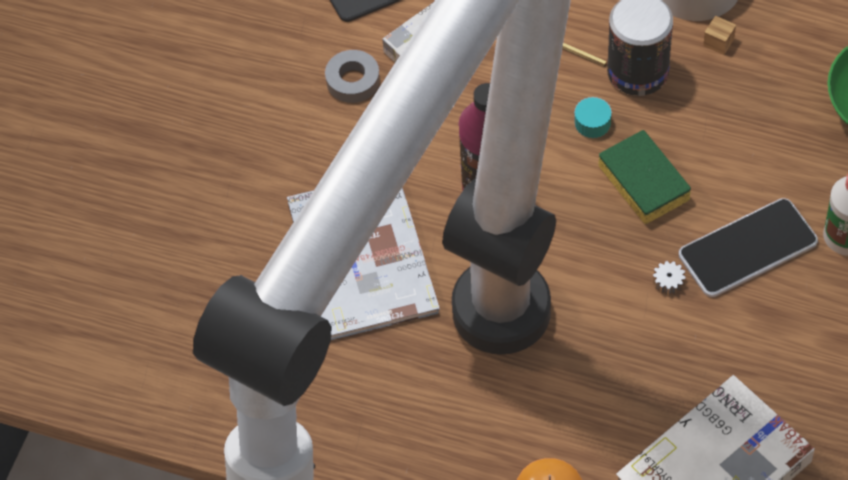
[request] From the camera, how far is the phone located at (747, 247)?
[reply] The phone located at (747, 247) sits about 2.65 metres away.
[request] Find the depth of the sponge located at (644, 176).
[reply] About 2.68 metres.
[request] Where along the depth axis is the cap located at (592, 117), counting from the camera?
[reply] The camera is 2.73 metres from the cap located at (592, 117).
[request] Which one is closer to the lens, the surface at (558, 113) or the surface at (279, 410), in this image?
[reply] The surface at (279, 410), it seems.
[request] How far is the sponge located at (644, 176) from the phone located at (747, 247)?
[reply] Just about 0.14 metres.
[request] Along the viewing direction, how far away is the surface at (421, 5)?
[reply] It's about 2.86 metres away.
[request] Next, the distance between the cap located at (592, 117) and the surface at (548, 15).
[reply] Around 0.53 metres, point to point.
